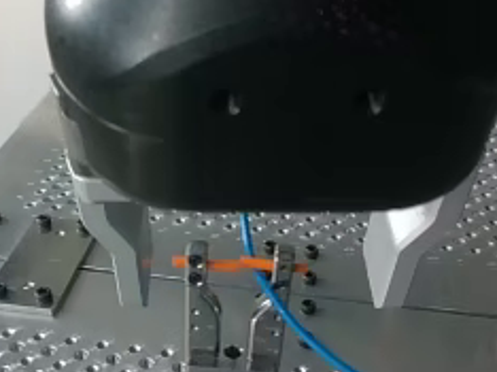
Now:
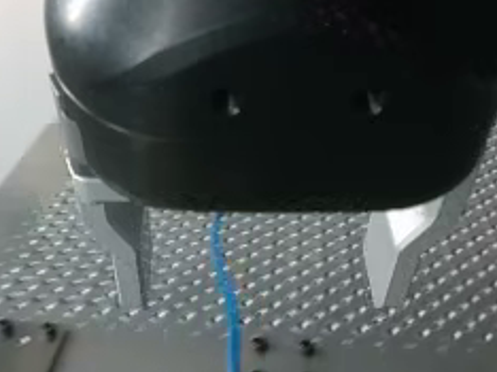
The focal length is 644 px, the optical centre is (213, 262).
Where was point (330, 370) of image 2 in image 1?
[331, 271]
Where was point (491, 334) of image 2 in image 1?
[480, 249]
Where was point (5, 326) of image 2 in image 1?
[45, 220]
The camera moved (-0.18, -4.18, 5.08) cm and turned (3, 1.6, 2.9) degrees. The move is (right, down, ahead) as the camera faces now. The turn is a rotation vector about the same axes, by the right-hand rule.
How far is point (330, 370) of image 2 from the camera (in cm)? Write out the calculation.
In image 1: (331, 271)
Lens distortion: small
With the camera's turn undone = (331, 271) rotated by (-3, -1.6, -2.9) degrees = (314, 299)
Parallax in y = 299 − 370 = -71 px
Pixels from centre = 299 − 262 = 37 px
Depth = (focal length × move down − pixels from centre × move ahead) ÷ parallax = (644 × (-4.18) − 37 × 5.08) ÷ (-71) = (-2691.92 − 187.96) ÷ (-71) = -2879.88 ÷ (-71) = 40.6 cm
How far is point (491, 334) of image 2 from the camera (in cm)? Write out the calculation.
In image 1: (480, 249)
Lens distortion: small
With the camera's turn undone = (480, 249) rotated by (-3, -1.6, -2.9) degrees = (459, 270)
Parallax in y = 270 − 334 = -64 px
Pixels from centre = 270 − 262 = 8 px
Depth = (focal length × move down − pixels from centre × move ahead) ÷ parallax = (644 × (-4.18) − 8 × 5.08) ÷ (-64) = (-2691.92 − 40.64) ÷ (-64) = -2732.56 ÷ (-64) = 42.7 cm
